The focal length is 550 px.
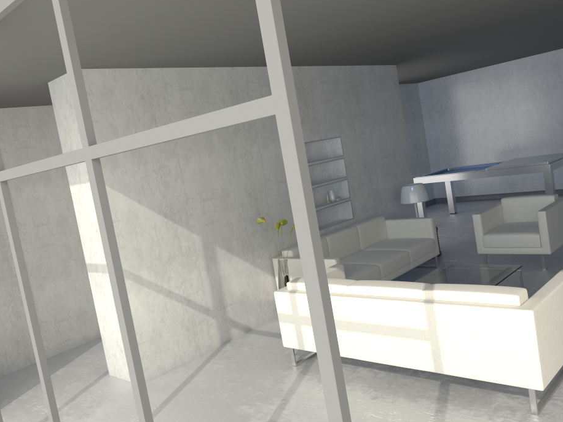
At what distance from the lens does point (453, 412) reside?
313cm

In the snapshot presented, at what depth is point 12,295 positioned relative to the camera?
5.21m

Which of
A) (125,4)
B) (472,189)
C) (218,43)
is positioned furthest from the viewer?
(472,189)

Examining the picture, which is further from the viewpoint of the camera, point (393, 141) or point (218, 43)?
point (393, 141)

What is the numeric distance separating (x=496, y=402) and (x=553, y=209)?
3074mm

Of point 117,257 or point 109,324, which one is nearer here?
point 117,257

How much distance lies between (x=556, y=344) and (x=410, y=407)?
2.93 ft

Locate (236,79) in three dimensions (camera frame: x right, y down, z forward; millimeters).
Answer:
(-432, -1274, 5253)

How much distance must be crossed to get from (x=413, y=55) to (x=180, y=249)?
155 inches

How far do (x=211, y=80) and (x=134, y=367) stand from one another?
3399 mm

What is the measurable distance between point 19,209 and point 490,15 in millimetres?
4784

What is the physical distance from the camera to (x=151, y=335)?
443 centimetres

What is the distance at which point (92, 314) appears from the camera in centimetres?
579

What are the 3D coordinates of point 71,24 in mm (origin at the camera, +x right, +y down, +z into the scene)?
(-787, -700, 2021)

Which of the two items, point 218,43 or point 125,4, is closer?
point 125,4

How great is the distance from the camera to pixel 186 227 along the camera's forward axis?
474 cm

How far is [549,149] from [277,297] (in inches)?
296

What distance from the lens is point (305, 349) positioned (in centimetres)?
402

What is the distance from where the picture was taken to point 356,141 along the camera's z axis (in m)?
6.63

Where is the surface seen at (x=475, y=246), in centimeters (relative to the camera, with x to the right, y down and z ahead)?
(247, 45, 700)

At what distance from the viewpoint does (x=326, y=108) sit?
20.4 feet

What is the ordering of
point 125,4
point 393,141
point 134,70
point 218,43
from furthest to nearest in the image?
point 393,141
point 134,70
point 218,43
point 125,4

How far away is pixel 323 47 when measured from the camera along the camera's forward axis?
5.04m
